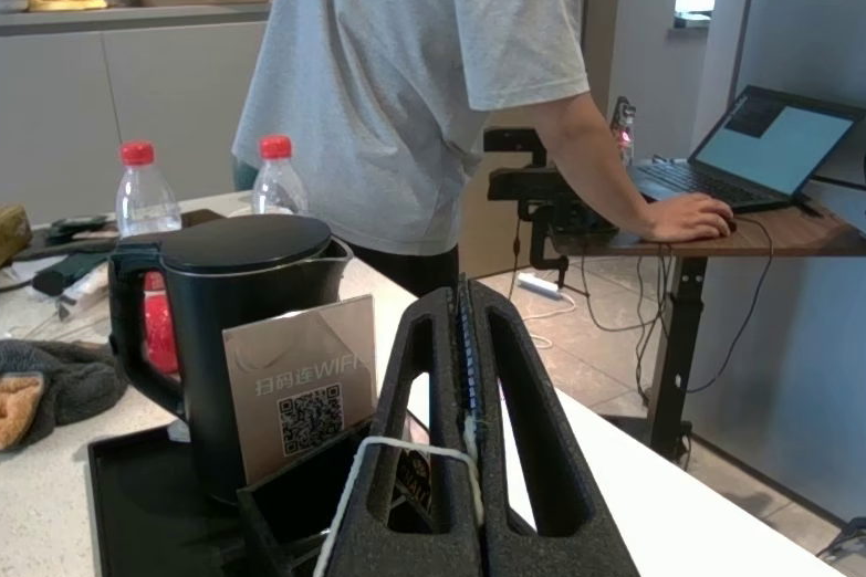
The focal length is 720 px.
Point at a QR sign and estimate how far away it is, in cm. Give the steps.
Pixel: (311, 412)
Opposite edges: (281, 428), (342, 410)
Size in pixels = √((342 - 281)² + (428 - 410)²) = 64 px
Actual size ≈ 4.4 cm
Depth = focal length × actual size / size in pixels = 720 × 4.4 / 64 = 49.5 cm
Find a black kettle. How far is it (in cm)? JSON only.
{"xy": [251, 269], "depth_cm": 45.2}
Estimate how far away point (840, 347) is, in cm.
143.9
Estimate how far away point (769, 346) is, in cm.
158.2
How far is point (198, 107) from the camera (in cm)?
216.6
